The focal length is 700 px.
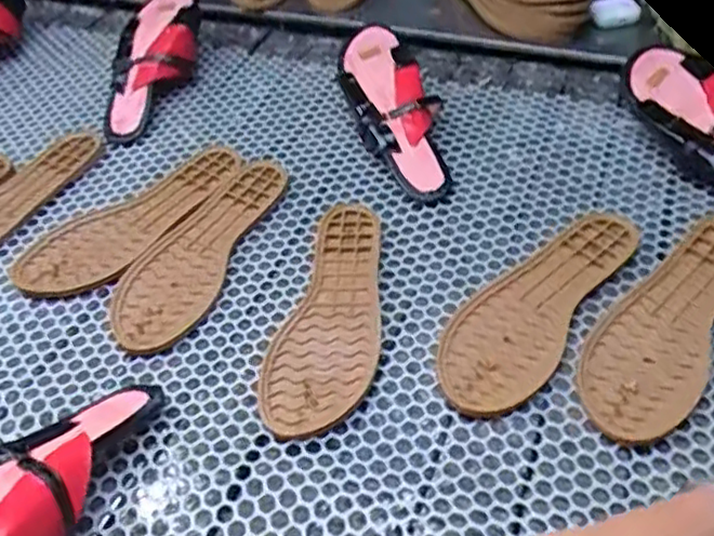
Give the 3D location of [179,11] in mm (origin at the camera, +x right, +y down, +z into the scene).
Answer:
(-204, -294, 803)

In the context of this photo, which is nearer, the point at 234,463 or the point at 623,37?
the point at 234,463

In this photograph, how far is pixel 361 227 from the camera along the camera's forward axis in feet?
2.16

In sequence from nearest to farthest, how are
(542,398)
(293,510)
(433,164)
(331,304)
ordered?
(293,510), (542,398), (331,304), (433,164)

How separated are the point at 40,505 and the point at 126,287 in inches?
9.73

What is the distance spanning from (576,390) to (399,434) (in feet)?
0.46

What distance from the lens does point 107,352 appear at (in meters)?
0.59

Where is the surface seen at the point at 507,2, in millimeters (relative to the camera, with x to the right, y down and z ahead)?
(179, -315, 832)

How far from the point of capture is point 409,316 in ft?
1.95

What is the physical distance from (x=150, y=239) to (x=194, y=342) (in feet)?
0.43

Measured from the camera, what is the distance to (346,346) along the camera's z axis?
57.4 centimetres

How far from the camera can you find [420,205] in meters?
0.67

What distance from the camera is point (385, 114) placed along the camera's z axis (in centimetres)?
70.8

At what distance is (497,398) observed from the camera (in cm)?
53.3

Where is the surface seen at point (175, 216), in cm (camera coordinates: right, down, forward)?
(-17.7, -5.0, 68.4)

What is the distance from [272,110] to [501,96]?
0.882 ft

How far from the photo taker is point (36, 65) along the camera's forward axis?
873mm

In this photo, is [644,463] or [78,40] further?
[78,40]

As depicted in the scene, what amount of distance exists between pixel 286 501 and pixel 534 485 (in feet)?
0.57

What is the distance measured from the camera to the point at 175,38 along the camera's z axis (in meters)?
0.82

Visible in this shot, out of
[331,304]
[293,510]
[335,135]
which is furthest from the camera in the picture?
[335,135]

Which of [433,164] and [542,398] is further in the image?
[433,164]

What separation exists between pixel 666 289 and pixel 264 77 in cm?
53.2
